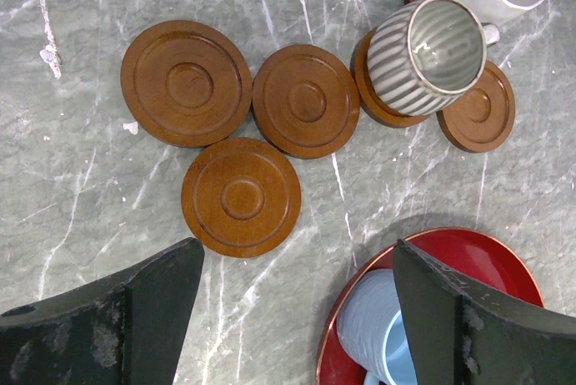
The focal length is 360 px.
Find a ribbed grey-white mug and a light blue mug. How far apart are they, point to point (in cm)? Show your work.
Ribbed grey-white mug: at (429, 42), depth: about 35.2 cm
Light blue mug: at (371, 323), depth: about 30.7 cm
Gap across the image: about 26.9 cm
Depth gap = 35.2 - 30.7 = 4.5 cm
Total distance = sqrt(gap across the image^2 + depth gap^2) = sqrt(26.9^2 + 4.5^2) = 27.3 cm
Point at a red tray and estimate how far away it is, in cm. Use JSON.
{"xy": [464, 248], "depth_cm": 41.4}
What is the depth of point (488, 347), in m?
0.070
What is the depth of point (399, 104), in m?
0.336
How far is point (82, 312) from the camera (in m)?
0.074
